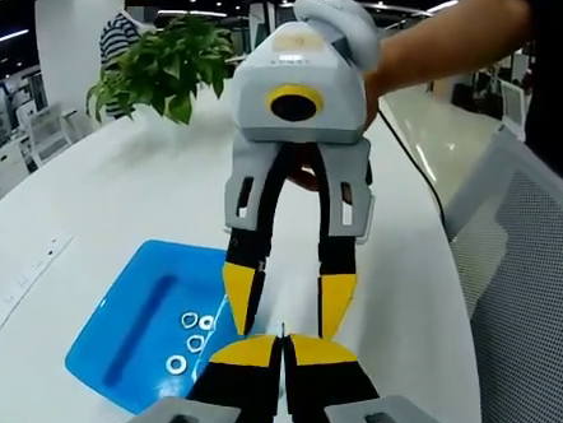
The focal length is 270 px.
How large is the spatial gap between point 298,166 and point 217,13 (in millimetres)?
5712

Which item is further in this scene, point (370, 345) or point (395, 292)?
point (395, 292)

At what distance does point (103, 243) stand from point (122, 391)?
0.244 m

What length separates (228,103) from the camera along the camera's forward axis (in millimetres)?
1002

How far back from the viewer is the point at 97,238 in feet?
1.162

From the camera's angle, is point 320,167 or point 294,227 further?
point 294,227

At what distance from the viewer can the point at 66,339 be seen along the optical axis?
207 mm

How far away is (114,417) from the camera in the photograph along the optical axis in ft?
0.490

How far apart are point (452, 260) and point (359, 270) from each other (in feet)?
0.423

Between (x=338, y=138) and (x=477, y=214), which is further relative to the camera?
(x=477, y=214)

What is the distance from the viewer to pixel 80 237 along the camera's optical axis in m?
0.357

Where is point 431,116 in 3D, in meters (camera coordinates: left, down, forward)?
(-2.391, -1.523, 3.640)

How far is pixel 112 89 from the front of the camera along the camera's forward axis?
0.496 m

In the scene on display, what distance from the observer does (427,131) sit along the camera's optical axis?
3.056 metres

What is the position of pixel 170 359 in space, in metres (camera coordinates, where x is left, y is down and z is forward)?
(0.101, 0.135, 0.203)

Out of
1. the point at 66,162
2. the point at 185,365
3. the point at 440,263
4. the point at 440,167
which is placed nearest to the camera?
the point at 185,365

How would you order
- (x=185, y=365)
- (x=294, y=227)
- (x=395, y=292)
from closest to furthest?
(x=185, y=365)
(x=395, y=292)
(x=294, y=227)

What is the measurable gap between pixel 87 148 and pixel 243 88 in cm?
94.5

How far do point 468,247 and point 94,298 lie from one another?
0.495m

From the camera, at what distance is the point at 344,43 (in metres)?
0.119

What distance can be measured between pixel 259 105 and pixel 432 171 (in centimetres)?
254.0

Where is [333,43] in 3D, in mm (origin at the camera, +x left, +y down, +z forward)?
(-26, -86, 117)

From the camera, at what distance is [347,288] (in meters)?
0.149
